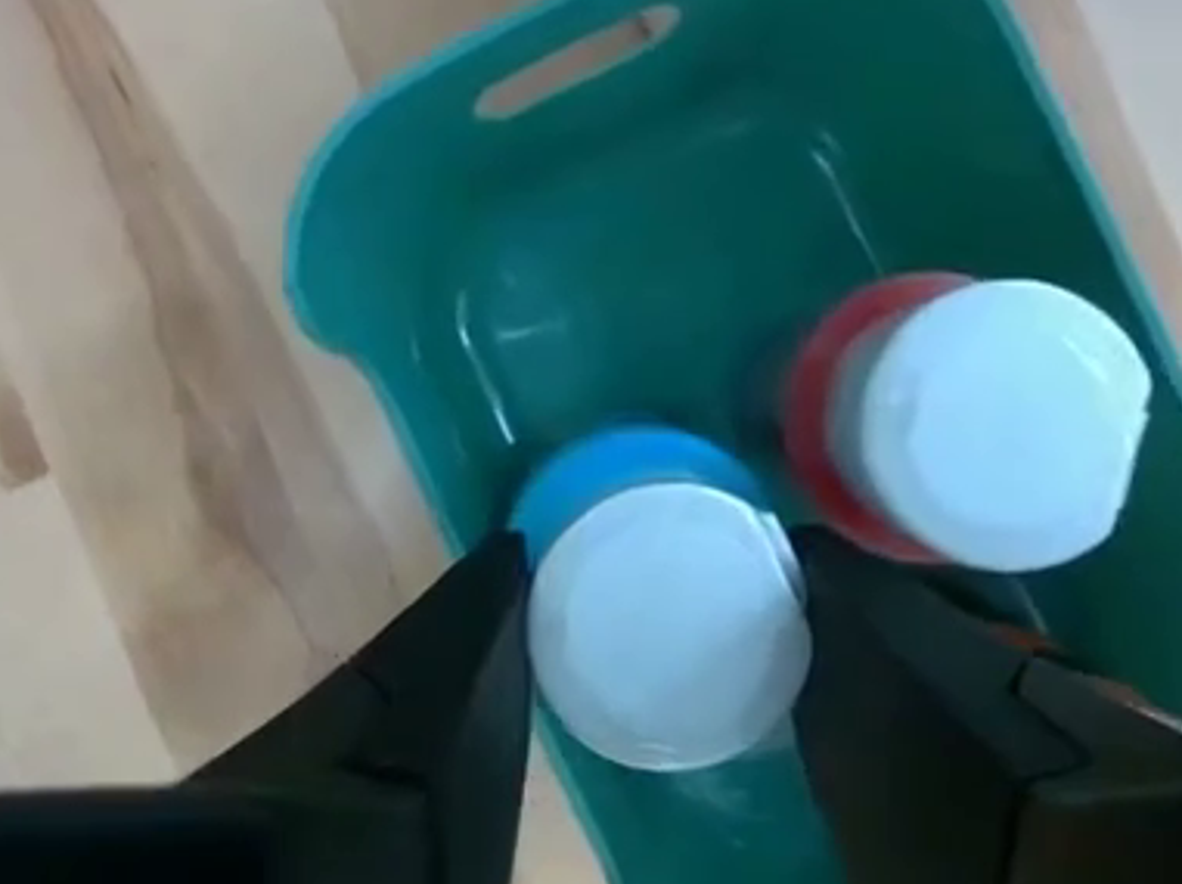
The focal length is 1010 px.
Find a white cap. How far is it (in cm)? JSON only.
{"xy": [671, 643], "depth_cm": 9.6}
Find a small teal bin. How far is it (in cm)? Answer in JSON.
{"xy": [569, 255], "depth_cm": 19.4}
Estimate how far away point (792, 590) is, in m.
0.096
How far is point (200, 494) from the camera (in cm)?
20.1
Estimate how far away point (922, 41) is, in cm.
15.1
